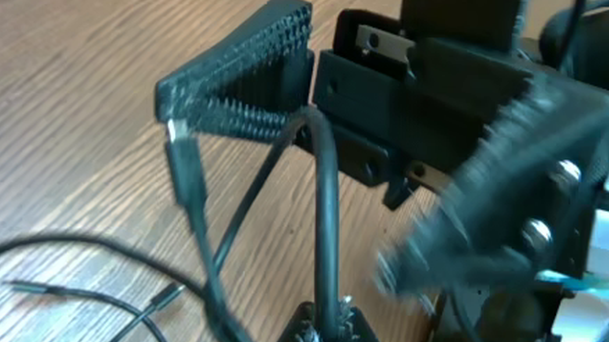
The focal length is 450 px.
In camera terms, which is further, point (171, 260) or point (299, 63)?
point (171, 260)

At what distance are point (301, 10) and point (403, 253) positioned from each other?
0.396 feet

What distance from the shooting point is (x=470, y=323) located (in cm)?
46.0

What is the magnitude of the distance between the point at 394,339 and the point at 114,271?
278 millimetres

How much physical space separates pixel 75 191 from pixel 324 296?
0.40m

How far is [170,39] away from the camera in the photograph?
1.794ft

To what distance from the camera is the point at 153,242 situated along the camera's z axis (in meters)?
0.43

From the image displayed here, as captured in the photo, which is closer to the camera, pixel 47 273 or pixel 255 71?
pixel 255 71

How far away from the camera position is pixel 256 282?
443 millimetres

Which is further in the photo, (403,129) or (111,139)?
(111,139)

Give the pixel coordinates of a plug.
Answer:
[182,152]

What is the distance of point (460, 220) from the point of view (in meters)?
0.11

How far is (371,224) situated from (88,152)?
1.002 ft

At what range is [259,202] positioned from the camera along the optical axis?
486 millimetres

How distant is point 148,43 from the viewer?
1.749 ft

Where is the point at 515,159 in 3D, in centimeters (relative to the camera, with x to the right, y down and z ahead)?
(5.3, -0.3, 10.9)

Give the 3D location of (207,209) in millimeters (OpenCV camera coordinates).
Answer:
(-96, 38, 462)

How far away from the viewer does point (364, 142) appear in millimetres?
190
